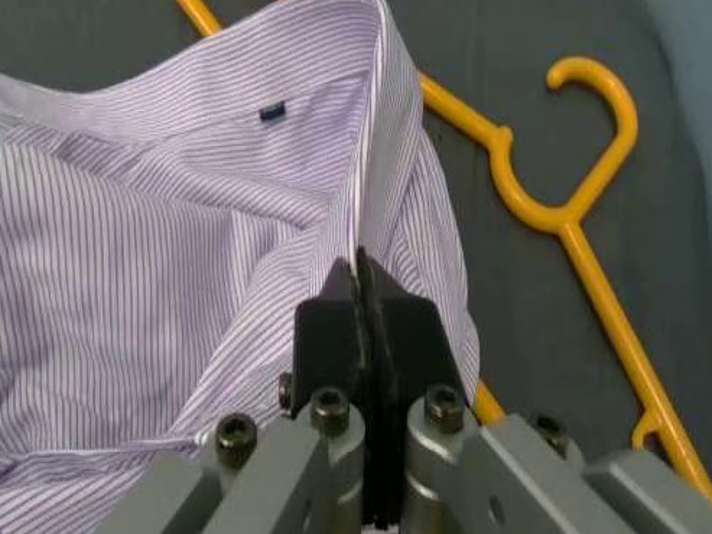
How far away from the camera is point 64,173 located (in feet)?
0.53

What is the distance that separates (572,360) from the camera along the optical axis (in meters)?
0.25

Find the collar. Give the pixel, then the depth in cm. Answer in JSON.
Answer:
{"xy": [286, 52], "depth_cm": 20.2}

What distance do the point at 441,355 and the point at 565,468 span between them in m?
0.04

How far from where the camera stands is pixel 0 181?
14.8 cm

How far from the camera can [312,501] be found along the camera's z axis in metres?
0.08

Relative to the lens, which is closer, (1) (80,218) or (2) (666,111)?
(1) (80,218)

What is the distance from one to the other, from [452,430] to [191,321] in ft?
0.39

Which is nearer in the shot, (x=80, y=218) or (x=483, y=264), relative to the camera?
(x=80, y=218)

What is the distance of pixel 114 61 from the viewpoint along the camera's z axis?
24.8 cm

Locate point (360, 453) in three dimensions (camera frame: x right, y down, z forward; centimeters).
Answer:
(0.1, 2.6, 8.8)

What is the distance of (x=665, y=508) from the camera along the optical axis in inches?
2.77

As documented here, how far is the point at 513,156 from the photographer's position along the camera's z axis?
0.29m

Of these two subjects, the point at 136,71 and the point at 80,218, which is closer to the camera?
the point at 80,218

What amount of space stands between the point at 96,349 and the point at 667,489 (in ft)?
0.55

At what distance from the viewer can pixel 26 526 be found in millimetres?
124

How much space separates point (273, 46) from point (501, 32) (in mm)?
194

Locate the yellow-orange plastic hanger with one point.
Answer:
[522,201]

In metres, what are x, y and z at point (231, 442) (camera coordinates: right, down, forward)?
(-0.022, 0.024, 0.082)
